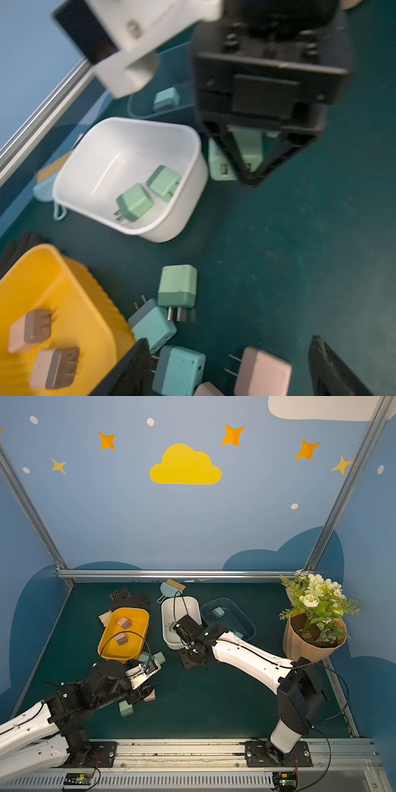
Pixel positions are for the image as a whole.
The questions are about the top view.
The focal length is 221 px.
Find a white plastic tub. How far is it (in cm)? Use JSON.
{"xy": [107, 164], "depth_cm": 41.5}
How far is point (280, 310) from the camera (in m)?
0.240
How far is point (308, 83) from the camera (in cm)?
8.7
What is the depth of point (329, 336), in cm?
21.8
